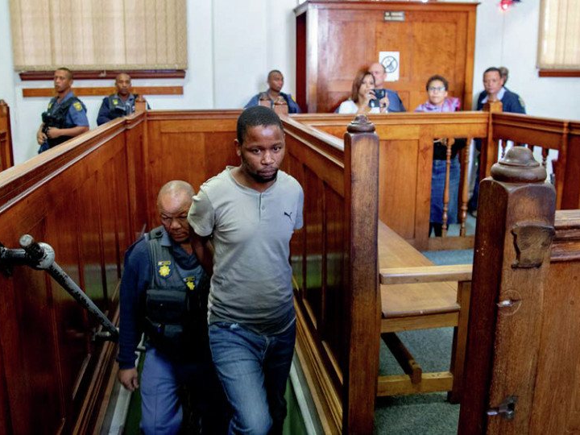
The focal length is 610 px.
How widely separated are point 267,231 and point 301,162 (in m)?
0.99

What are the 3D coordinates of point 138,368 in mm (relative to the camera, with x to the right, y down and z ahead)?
(-811, 811, 3251)

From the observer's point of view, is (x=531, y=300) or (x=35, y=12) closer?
(x=531, y=300)

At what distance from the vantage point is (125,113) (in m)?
6.09

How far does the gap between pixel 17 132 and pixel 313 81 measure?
134 inches

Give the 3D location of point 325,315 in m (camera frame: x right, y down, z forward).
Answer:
(0.14, 0.39, 2.43)

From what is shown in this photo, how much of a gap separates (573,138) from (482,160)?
38.1 inches

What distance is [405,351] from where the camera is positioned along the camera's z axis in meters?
2.51

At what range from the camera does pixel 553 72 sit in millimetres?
7320

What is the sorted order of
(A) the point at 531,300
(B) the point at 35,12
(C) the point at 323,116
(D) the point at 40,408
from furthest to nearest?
(B) the point at 35,12
(C) the point at 323,116
(D) the point at 40,408
(A) the point at 531,300

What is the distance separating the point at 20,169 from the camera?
1616 millimetres

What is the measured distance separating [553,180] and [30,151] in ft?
18.4

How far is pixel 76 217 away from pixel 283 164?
1.60 m

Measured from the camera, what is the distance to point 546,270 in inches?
40.5

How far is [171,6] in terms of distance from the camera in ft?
22.2

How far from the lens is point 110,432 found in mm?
2425

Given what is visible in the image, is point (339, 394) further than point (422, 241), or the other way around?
point (422, 241)

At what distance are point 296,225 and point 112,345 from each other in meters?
1.27

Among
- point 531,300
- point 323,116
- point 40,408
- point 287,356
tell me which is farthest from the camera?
point 323,116

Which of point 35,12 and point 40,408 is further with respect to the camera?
point 35,12

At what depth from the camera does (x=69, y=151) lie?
82.9 inches

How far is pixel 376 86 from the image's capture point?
5749mm

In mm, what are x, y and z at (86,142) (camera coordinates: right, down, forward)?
(-810, -297, 2411)
